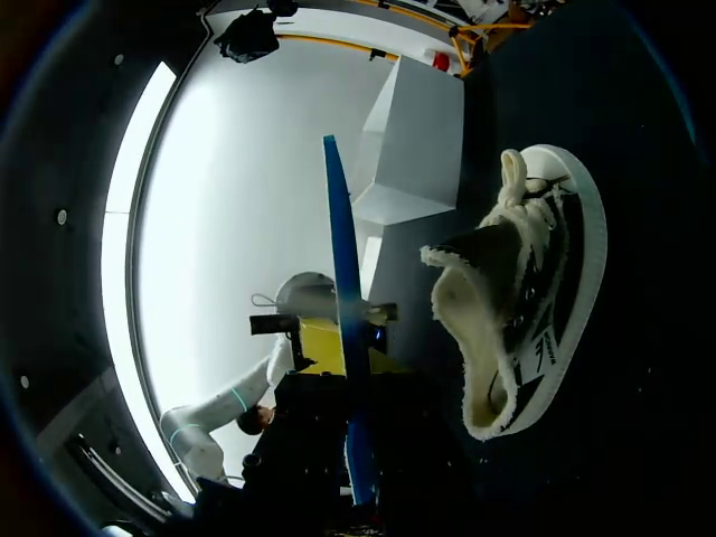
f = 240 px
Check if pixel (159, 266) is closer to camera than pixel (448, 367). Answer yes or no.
no

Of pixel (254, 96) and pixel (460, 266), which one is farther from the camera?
pixel (254, 96)

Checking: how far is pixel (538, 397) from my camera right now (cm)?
11.7 centimetres

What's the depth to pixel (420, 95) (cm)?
32.3 centimetres

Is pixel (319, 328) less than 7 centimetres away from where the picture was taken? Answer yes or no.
no

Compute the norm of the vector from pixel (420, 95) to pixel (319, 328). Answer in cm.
40.4 centimetres

